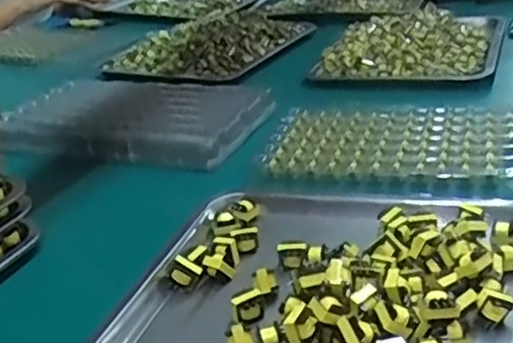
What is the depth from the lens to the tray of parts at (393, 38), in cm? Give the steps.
Edge pixels: (321, 53), (500, 53)
Real size across the line of sight ≈ 30.3 cm
Apparent size = 500 - 321 = 179 px
Focal length ≈ 660 px
Distance = focal length · real size / apparent size = 660 · 30.3 / 179 = 111.7 cm
